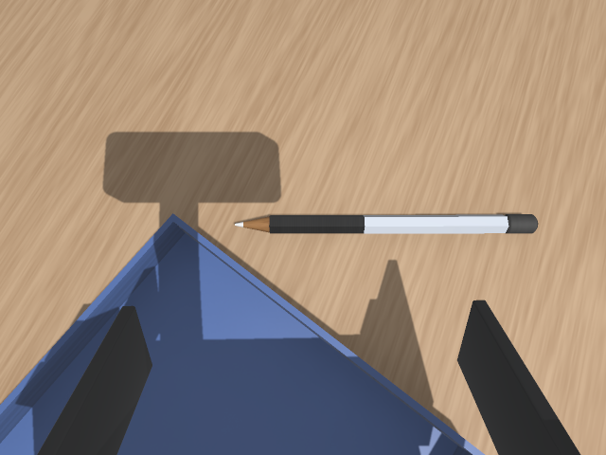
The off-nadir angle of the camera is 17°.
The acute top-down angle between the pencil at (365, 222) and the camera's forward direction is 89°.
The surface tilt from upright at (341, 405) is 90°.
